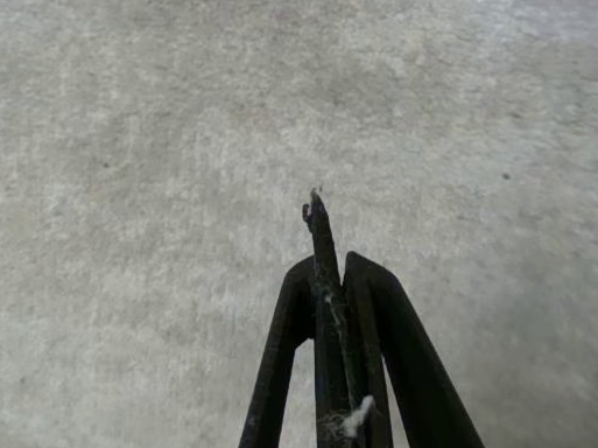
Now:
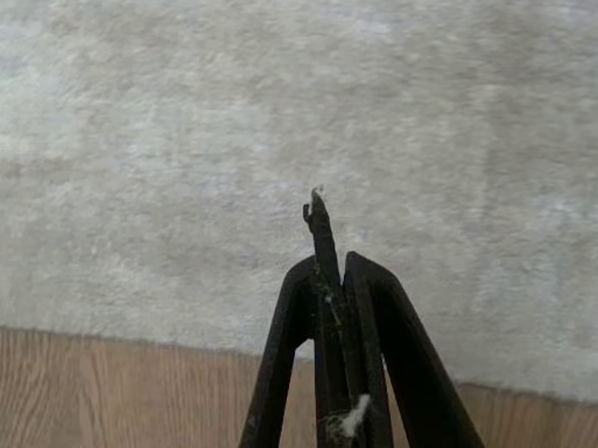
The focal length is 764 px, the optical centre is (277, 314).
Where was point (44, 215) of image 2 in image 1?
out of view
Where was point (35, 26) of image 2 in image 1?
[145, 334]
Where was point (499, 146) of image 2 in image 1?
out of view
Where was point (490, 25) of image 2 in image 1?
out of view
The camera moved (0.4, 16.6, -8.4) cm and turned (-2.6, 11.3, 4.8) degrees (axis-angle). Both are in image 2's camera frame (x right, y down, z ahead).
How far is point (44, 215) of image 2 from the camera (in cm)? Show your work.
Match in image 1: out of view, so can't triangulate
Estimated depth ≈ 47.7 cm
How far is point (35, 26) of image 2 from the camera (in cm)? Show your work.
Match in image 1: (145, 334)
Lens distortion: small
With the camera's turn undone = (145, 334) rotated by (2.6, -11.3, -4.8) degrees = (-17, 318)
Shift in y = 318 - 26 = 292 px
Pixels from centre = 318 - 314 = 4 px
Depth = (focal length × move down - pixels from centre × move ahead) / shift = (764 × 16.6 - 4 × (-8.4)) / 292 = (12682.4 - (-33.6)) / 292 = 12716 / 292 = 43.5 cm
